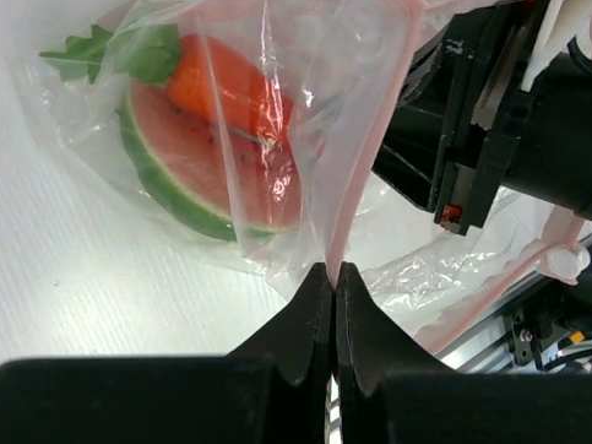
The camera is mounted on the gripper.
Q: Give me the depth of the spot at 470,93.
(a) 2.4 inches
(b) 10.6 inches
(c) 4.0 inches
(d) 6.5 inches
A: d
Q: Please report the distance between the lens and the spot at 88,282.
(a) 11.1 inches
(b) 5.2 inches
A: a
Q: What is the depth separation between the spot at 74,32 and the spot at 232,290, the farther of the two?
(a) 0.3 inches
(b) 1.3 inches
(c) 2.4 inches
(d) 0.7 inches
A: c
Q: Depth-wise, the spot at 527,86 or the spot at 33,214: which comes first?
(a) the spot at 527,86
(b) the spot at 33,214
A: a
